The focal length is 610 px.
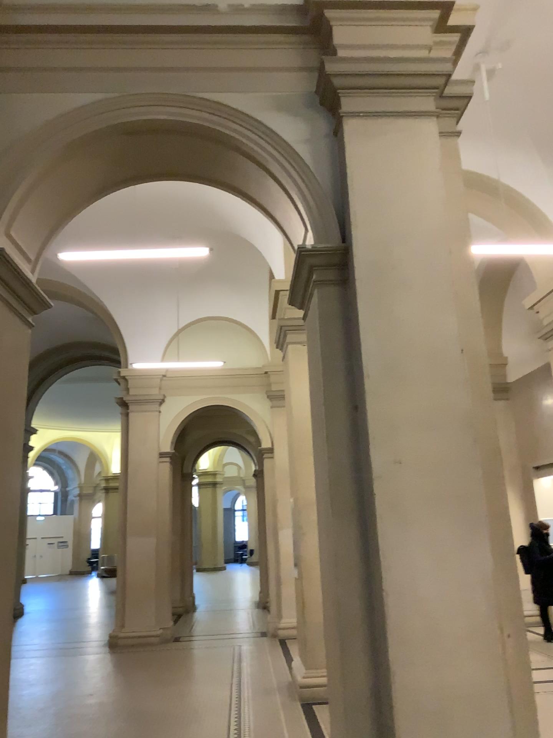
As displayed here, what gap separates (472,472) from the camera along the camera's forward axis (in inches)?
115

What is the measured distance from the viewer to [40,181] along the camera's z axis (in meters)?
3.54

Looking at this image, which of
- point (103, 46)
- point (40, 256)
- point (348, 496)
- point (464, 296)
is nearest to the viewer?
point (348, 496)

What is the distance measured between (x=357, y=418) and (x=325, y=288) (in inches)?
30.0

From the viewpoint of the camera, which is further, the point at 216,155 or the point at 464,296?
the point at 216,155

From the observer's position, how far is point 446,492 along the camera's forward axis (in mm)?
2889

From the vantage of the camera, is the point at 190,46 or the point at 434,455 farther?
the point at 190,46

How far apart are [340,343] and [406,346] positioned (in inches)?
14.3

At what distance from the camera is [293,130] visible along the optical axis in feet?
11.9

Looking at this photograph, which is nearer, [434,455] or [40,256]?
[434,455]

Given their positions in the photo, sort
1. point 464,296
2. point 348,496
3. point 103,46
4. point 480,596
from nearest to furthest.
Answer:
point 480,596
point 348,496
point 464,296
point 103,46

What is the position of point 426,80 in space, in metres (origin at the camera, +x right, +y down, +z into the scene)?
(0.85, -1.58, 3.46)

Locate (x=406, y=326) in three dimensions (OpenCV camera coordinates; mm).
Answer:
(664, -179, 3109)

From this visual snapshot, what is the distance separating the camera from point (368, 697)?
112 inches

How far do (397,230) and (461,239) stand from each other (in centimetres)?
43

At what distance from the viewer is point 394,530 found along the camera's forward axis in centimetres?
284

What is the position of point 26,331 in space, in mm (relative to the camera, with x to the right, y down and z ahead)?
(-1531, -181, 3762)

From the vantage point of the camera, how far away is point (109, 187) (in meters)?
4.09

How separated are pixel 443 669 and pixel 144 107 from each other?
3.34 meters

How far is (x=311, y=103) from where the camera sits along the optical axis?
3686 millimetres

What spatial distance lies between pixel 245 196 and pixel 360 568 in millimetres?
2432

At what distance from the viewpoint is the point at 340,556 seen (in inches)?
120

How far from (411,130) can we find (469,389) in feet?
4.89
